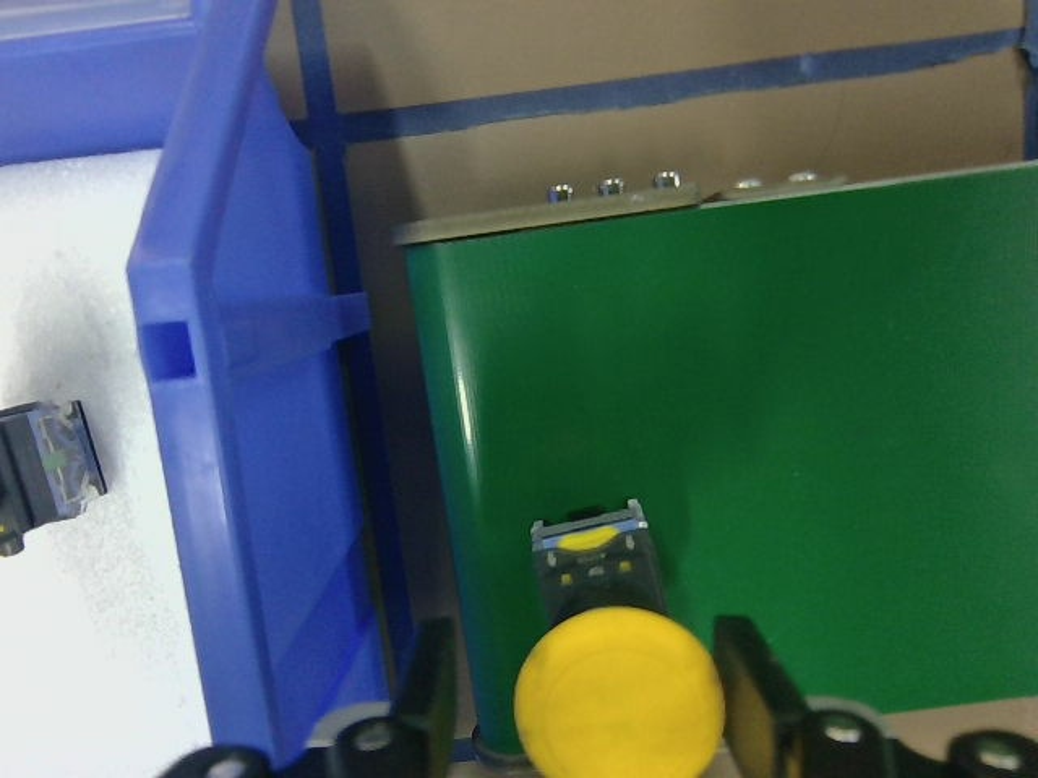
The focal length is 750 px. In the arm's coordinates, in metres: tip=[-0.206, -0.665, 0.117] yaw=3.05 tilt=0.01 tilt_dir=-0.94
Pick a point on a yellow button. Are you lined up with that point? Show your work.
Yellow button: pixel (618, 689)
Where the gripper would land: (581, 661)
Error right in the picture ≈ 0.006 m
Error up in the picture ≈ 0.001 m
Picture right, in the arm's axes = (cos(yaw), sin(yaw)) = (cos(3.05), sin(3.05)) = (-0.996, 0.091)
Picture up, in the arm's axes = (-sin(yaw), cos(yaw)) = (-0.091, -0.996)
Move = error right * picture right + error up * picture up = 0.006 * (-0.996, 0.091) + 0.001 * (-0.091, -0.996) = (-0.006, 0.000) m
Goal = tip + move = (-0.206, -0.665) + (-0.006, 0.000) = (-0.212, -0.665) m
Distance to move = sqrt((-0.006)^2 + 0.000^2) = 0.006 m
Lined up (within 0.02 m)? 0.006 < 0.02, so yes
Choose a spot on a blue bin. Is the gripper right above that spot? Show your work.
Blue bin: pixel (244, 323)
Where the gripper would land: (581, 661)
Error right in the picture ≈ -0.068 m
Error up in the picture ≈ 0.073 m
Picture right, in the arm's axes = (cos(yaw), sin(yaw)) = (cos(3.05), sin(3.05)) = (-0.996, 0.091)
Picture up, in the arm's axes = (-sin(yaw), cos(yaw)) = (-0.091, -0.996)
Move = error right * picture right + error up * picture up = -0.068 * (-0.996, 0.091) + 0.073 * (-0.091, -0.996) = (0.061, -0.079) m
Goal = tip + move = (-0.206, -0.665) + (0.061, -0.079) = (-0.145, -0.744) m
Distance to move = sqrt(0.061^2 + (-0.079)^2) = 0.100 m
Lined up (within 0.02 m)? 0.100 >= 0.02, so no
